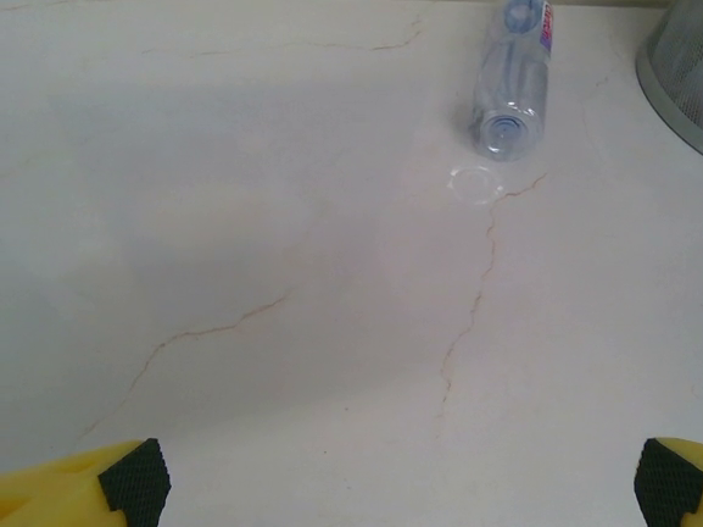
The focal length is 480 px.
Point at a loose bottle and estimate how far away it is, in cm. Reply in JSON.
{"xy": [513, 78], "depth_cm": 34.2}
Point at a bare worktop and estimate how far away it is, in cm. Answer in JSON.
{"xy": [268, 298], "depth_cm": 27.5}
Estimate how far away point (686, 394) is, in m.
0.312
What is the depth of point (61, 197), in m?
0.273
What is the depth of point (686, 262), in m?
0.369
